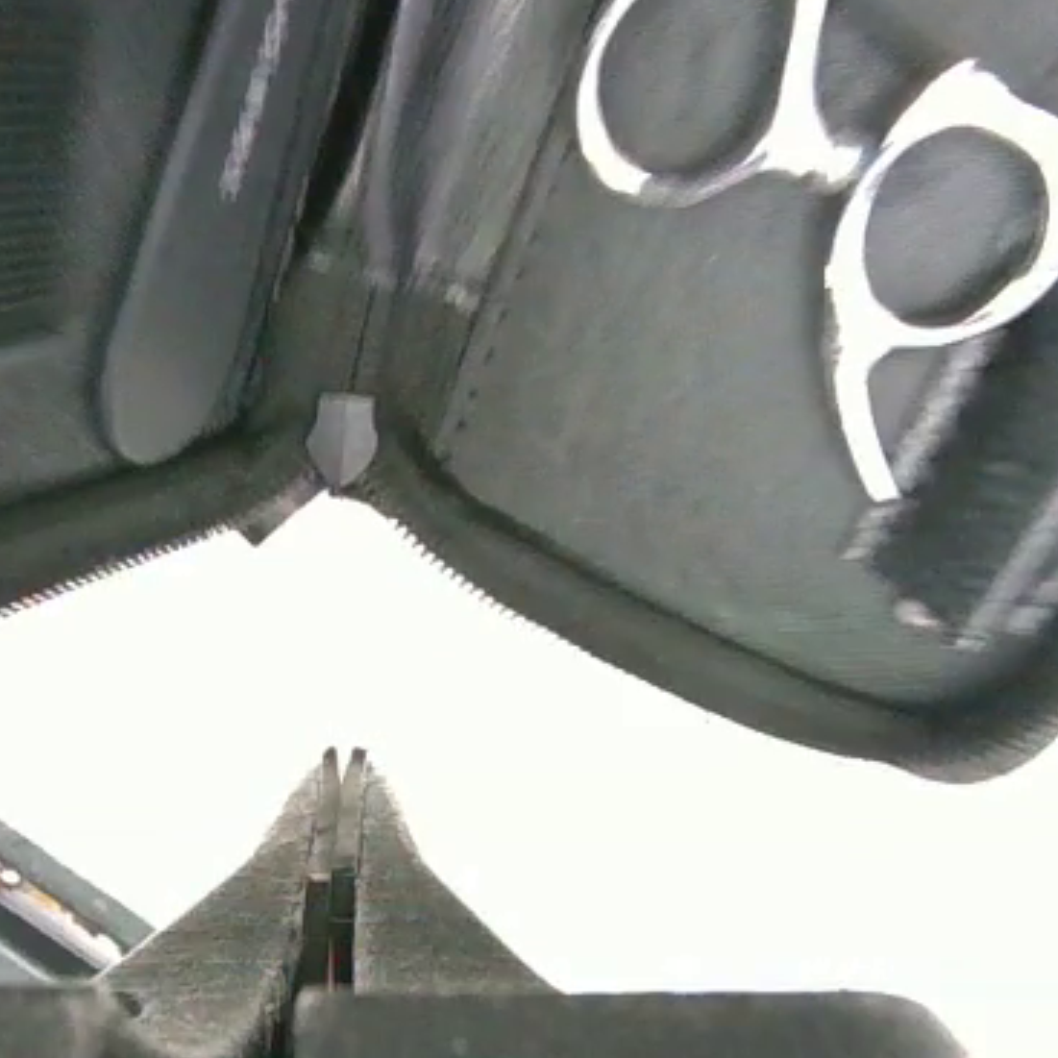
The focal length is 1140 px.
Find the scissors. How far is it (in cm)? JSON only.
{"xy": [967, 99], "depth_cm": 12.6}
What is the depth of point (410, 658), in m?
0.184
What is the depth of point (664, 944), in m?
0.194
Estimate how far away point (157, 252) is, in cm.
12.7
